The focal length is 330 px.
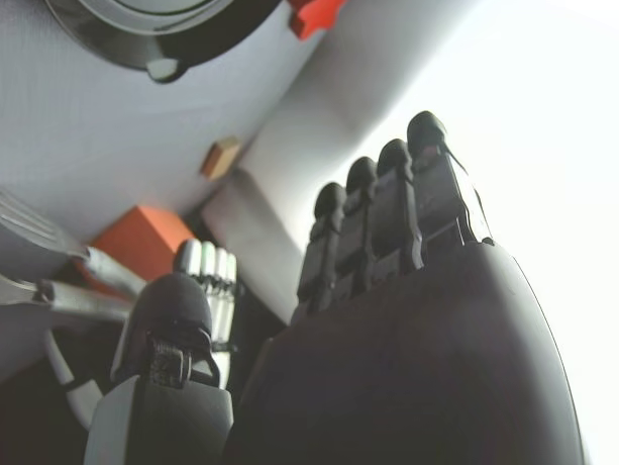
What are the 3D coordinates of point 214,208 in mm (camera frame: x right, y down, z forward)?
(-154, -38, 556)

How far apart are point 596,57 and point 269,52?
0.965 feet

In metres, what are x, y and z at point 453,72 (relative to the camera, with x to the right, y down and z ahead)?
(0.146, -0.161, 0.333)

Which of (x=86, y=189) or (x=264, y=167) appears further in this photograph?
(x=264, y=167)

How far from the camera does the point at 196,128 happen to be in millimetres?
342

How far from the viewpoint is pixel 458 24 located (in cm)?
30.9

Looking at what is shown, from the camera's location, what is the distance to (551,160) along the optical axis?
1.134ft

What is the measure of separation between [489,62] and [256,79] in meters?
0.227

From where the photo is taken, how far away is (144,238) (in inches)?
15.58

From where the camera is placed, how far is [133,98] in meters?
0.249

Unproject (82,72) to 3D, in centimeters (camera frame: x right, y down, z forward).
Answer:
(-13.1, -9.2, 20.1)

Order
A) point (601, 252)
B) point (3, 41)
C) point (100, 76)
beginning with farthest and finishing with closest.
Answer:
point (601, 252) > point (100, 76) > point (3, 41)

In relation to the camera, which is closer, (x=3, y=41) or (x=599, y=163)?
(x=3, y=41)

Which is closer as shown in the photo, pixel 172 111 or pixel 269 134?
pixel 172 111

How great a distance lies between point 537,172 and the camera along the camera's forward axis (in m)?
0.357

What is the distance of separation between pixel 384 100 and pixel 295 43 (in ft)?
0.364

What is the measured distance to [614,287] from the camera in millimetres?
388

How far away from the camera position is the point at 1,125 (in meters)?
0.194

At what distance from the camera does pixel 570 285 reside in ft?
1.347

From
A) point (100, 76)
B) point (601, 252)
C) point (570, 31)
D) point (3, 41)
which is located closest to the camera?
point (3, 41)

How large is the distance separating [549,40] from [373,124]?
180 millimetres

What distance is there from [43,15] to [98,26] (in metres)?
0.022

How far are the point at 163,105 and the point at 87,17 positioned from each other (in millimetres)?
113
